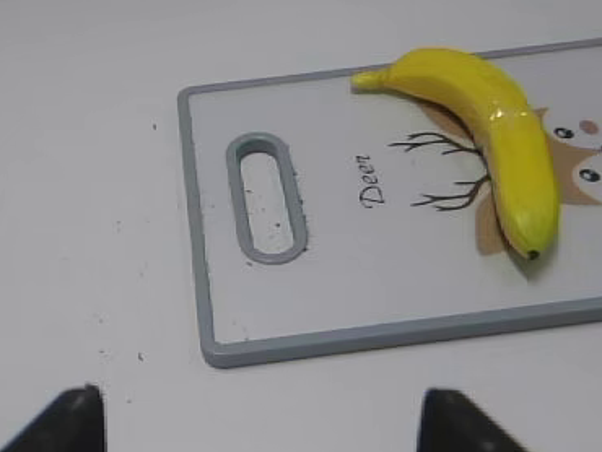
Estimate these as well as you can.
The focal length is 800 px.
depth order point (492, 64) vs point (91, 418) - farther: point (492, 64)
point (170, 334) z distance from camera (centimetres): 41.4
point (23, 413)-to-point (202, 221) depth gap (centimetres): 7.9
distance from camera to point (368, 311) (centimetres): 41.7
